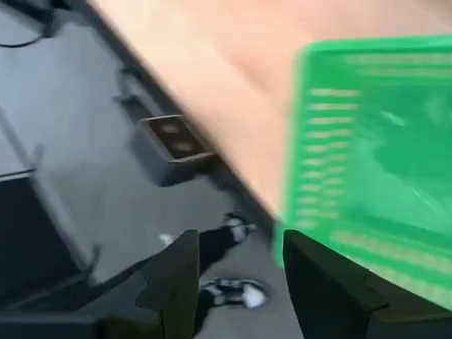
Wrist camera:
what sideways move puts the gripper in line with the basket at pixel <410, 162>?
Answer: right by 3.8 in
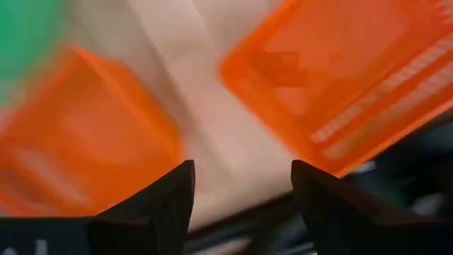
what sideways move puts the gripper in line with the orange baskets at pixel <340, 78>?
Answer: right by 3.3 in
